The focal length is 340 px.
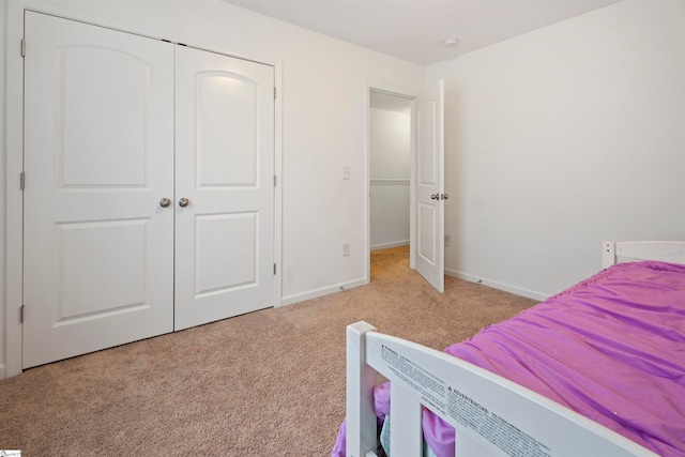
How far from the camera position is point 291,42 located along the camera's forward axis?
2.75m

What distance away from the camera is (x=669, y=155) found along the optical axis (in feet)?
7.43

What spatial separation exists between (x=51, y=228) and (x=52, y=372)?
2.54 ft

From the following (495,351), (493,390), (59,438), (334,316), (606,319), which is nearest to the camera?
(493,390)

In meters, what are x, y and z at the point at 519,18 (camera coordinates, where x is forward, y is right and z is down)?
(2.68, 1.38, -1.63)

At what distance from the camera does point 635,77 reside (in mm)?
2373

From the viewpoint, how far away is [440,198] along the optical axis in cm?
313

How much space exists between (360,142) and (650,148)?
2144 mm

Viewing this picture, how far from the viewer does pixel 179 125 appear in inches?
89.3

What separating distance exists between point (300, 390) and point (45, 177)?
1.77 m

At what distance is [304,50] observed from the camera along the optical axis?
111 inches

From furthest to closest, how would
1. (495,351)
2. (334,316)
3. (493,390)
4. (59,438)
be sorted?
(334,316) > (59,438) > (495,351) > (493,390)

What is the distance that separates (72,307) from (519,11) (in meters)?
3.59

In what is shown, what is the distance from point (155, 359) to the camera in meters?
1.98

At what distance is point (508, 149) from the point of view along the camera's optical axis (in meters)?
3.12

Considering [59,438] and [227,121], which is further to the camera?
[227,121]

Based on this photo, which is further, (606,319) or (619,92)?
(619,92)

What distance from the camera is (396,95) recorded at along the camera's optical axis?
11.7 feet

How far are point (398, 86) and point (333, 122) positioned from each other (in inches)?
37.4

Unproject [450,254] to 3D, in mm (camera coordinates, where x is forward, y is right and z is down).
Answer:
(3729, 1165, 278)

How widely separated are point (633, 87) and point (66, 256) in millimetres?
3778

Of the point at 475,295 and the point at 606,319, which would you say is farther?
the point at 475,295

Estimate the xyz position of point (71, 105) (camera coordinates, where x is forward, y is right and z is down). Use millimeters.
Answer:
(1916, -1510, -685)
